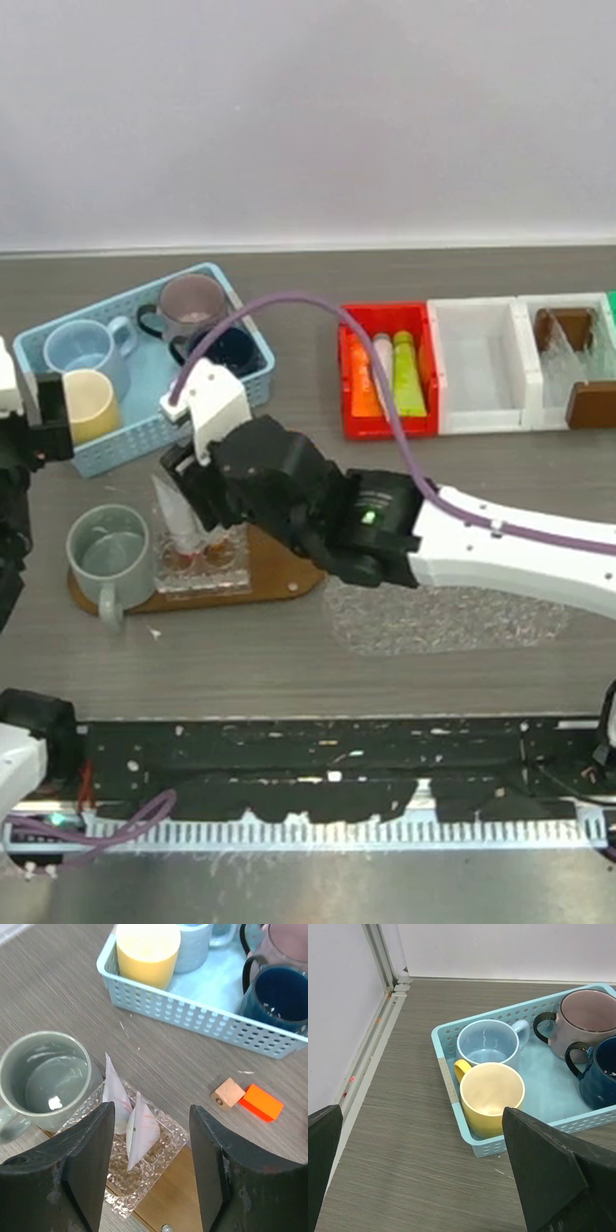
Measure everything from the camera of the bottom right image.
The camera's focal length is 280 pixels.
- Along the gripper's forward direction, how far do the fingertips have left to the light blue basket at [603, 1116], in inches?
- 4.4 inches along the approach axis.
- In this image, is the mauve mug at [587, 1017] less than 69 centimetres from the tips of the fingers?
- Yes
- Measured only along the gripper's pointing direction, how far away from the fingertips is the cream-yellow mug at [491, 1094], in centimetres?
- Around 13.1 centimetres forward.
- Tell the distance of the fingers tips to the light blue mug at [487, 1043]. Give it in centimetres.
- It measures 33.0 centimetres.
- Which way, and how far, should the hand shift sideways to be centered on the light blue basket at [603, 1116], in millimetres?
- 237 millimetres right, approximately.
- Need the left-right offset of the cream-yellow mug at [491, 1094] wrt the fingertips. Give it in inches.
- 3.4 inches right, approximately.
